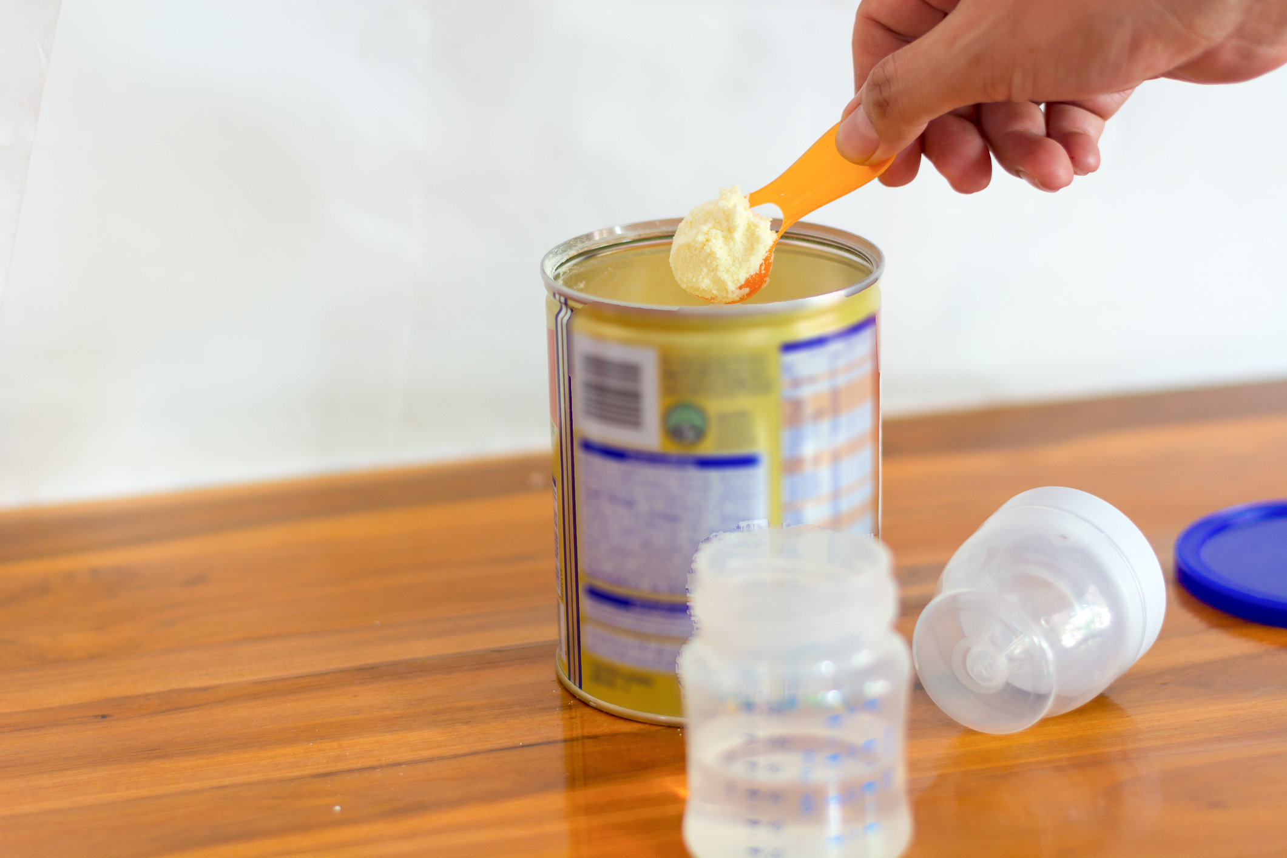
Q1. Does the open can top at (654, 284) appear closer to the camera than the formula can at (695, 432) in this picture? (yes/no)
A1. no

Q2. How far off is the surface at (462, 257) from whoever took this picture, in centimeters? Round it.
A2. 73 centimeters

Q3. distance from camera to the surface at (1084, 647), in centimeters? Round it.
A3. 51 centimeters

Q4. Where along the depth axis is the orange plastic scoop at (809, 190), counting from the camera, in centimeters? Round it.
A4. 54 centimeters

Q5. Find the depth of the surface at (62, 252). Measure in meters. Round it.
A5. 0.69 meters

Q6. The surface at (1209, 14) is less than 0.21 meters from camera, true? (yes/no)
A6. no

